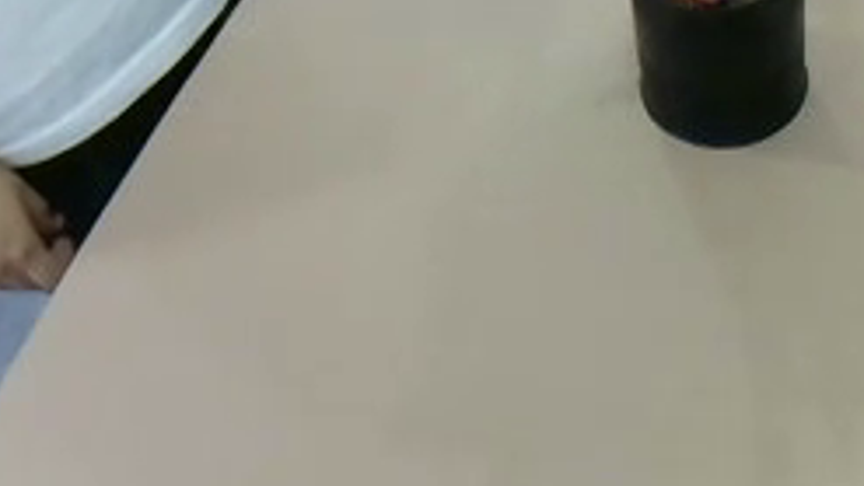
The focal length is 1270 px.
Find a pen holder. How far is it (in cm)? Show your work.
Location: (722, 64)
Endpoints: (634, 6), (802, 10)
Apparent size = √((802 − 634)² + (10 − 6)²) = 168 px
Physical size ≈ 7.3 cm
Distance from the camera = focal length × physical size / apparent size = 1270 × 7.3 / 168 = 55.2 cm
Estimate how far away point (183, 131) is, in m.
0.65
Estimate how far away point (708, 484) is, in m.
0.52
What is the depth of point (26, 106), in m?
0.76
